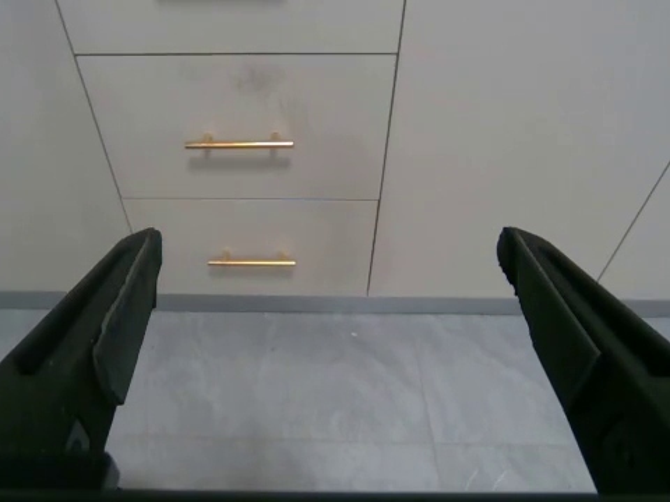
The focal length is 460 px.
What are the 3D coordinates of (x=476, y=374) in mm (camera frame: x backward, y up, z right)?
(-870, -230, 261)

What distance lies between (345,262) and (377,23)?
398 millimetres

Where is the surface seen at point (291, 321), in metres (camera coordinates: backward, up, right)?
(-0.934, -0.145, -0.092)

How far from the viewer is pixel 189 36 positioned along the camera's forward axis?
53.1cm

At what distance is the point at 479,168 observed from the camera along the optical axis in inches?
27.03

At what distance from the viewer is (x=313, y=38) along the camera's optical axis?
1.778 feet

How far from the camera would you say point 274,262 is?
0.77 m

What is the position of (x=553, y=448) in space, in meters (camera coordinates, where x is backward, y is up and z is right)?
(-0.791, -0.331, 0.364)

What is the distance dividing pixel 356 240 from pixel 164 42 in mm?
412

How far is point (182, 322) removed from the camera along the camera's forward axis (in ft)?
3.05

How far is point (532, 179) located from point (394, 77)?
278 mm

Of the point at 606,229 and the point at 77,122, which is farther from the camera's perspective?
the point at 606,229

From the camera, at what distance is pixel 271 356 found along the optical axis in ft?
2.88

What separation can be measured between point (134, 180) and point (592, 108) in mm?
653

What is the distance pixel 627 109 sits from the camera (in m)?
0.64

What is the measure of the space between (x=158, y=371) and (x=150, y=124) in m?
0.48

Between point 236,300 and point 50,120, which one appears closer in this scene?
point 50,120

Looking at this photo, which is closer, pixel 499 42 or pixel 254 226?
pixel 499 42

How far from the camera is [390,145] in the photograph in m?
0.65

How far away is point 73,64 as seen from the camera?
0.55 metres

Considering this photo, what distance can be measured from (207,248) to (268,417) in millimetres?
316
